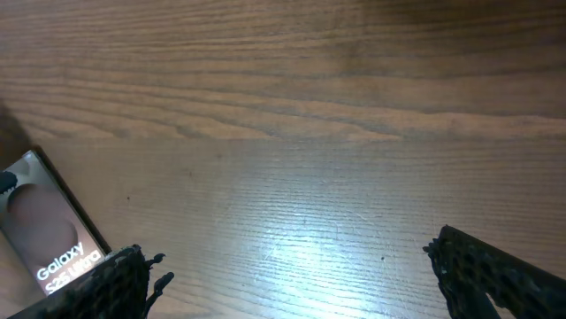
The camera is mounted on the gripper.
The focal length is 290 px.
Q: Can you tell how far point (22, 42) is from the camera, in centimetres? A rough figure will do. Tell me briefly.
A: The depth of point (22, 42) is 33 centimetres.
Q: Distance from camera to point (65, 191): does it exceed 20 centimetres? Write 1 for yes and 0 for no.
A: 1
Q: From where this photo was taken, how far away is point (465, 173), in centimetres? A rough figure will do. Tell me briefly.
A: Point (465, 173) lies at roughly 22 centimetres from the camera.
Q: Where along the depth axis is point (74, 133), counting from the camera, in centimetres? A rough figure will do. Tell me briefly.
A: The camera is separated from point (74, 133) by 33 centimetres.
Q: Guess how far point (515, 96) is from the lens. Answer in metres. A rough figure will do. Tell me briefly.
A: The range from the camera to point (515, 96) is 0.20 metres.
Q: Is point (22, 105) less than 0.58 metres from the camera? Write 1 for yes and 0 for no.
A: 1
